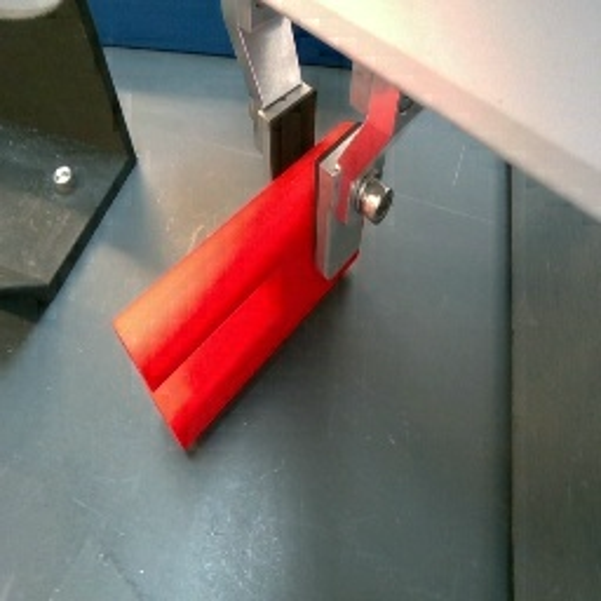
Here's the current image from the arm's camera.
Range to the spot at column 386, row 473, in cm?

14.0 cm

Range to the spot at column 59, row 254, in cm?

17.6 cm

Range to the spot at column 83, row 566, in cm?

12.6 cm

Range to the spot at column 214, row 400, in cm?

14.3 cm

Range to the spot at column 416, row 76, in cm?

6.9 cm

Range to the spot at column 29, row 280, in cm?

16.5 cm

